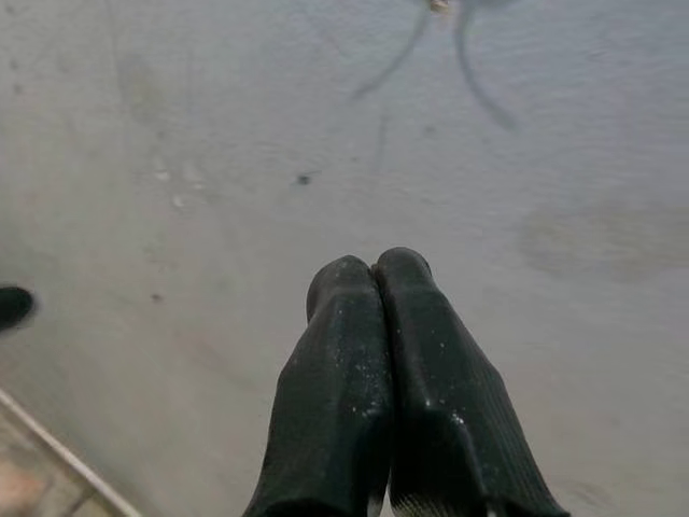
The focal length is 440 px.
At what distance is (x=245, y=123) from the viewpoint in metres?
0.298

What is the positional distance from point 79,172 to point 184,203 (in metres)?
0.159

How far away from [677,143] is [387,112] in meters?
0.132

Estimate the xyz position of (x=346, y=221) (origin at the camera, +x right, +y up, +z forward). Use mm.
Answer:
(3, 20, 283)

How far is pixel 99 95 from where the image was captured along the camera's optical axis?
37.6cm

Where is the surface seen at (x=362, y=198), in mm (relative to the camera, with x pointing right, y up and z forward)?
(12, 33, 269)

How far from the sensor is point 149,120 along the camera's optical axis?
35.4 centimetres

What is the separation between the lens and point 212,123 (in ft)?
1.035

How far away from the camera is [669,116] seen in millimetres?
172

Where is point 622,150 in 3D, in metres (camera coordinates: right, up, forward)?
(0.121, 0.044, 0.186)

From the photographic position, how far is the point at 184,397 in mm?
508

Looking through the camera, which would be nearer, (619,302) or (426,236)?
(619,302)

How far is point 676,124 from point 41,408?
3.780 ft

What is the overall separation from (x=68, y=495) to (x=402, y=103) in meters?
1.099

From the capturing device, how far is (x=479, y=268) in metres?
0.245

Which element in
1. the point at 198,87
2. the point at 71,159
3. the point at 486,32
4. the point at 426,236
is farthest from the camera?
the point at 71,159

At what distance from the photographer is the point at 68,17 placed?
359 mm

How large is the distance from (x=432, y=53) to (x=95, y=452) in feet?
3.123

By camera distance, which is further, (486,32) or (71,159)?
(71,159)

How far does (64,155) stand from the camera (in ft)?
1.468

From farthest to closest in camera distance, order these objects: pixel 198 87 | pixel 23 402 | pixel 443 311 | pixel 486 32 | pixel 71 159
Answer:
1. pixel 23 402
2. pixel 71 159
3. pixel 198 87
4. pixel 486 32
5. pixel 443 311

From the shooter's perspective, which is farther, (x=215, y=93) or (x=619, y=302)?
(x=215, y=93)

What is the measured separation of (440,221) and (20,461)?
1.186 metres
